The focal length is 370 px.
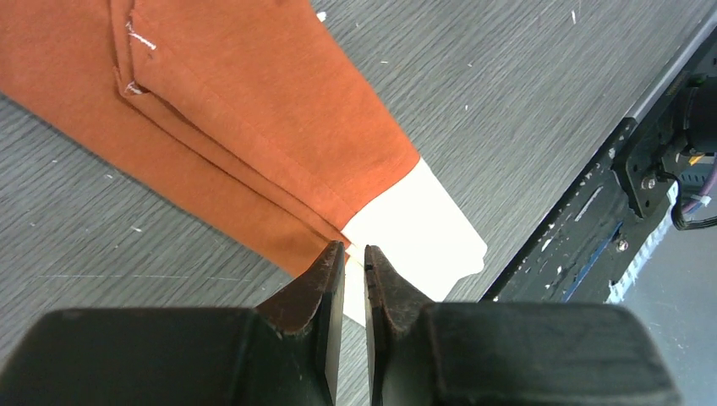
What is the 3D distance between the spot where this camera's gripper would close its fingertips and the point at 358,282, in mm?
45

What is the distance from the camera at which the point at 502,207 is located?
237mm

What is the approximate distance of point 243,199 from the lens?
152mm

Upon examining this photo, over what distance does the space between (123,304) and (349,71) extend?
13.4 cm

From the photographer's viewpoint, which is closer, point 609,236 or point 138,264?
point 138,264

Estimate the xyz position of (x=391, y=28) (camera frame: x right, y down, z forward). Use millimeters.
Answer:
(17, -88, 180)

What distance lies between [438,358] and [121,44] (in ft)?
0.463

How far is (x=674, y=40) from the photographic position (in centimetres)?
30.2

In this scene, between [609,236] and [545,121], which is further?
[609,236]

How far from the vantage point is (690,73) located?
309mm

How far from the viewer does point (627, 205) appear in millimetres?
302

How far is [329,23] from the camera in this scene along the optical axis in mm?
165

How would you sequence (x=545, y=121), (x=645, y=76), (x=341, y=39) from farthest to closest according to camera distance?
1. (x=645, y=76)
2. (x=545, y=121)
3. (x=341, y=39)

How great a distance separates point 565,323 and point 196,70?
13.8 cm

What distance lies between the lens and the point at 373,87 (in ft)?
0.592

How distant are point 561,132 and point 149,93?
249mm

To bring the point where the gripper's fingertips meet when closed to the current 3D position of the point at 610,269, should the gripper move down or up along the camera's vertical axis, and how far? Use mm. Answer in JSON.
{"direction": "down", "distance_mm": 36}

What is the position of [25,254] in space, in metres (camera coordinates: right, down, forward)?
(-0.117, 0.017, 0.128)

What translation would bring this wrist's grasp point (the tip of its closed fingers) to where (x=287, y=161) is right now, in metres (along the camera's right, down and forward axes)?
(-0.028, -0.036, 0.007)

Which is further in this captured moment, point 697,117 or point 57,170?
point 697,117

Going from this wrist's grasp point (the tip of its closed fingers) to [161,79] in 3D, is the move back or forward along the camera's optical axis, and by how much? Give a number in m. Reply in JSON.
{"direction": "back", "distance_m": 0.022}

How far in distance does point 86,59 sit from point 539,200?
25.8 cm

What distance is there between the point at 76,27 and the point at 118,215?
65 mm

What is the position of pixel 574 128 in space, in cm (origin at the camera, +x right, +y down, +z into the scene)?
(15.4, -5.5, 25.9)

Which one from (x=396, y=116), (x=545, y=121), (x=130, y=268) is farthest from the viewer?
(x=545, y=121)

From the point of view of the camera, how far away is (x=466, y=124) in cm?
21.2

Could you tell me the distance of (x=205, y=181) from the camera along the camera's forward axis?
0.476 feet
